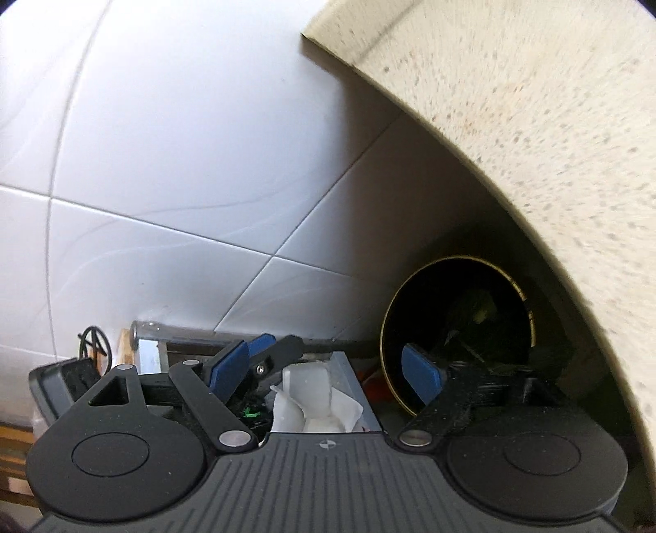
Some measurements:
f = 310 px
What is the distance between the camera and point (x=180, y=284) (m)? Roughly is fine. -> In camera coordinates, point (x=180, y=284) has a depth of 0.34 metres.
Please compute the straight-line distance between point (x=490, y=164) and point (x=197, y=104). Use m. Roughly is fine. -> Going straight from point (x=490, y=164) to point (x=197, y=104) covers 0.20 metres.
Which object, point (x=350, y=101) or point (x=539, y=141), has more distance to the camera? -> As for point (x=350, y=101) and point (x=539, y=141), the farther away is point (x=350, y=101).
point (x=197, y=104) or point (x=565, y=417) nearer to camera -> In the depth comparison of point (x=197, y=104) and point (x=565, y=417), the closer one is point (x=565, y=417).
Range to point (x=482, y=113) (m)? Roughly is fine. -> Looking through the camera, point (x=482, y=113) is about 0.11 metres away.
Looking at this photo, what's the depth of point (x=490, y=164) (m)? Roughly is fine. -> The distance from the camera to point (x=490, y=164) is 0.10 metres.
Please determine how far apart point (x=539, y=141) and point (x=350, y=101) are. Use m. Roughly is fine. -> Taking depth into account, point (x=539, y=141) and point (x=350, y=101) are 0.18 metres apart.
